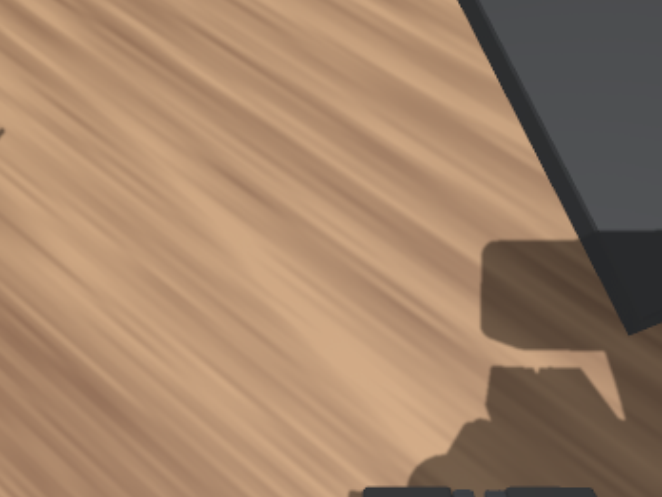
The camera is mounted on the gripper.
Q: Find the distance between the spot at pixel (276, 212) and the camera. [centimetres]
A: 29.1 cm
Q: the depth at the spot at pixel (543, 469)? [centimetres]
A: 26.5 cm
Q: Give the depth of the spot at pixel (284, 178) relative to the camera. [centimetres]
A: 29.2 cm
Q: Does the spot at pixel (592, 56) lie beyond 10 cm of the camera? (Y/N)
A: Y
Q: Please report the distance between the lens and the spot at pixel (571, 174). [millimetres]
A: 229 mm
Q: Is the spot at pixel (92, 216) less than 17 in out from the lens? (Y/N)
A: Y
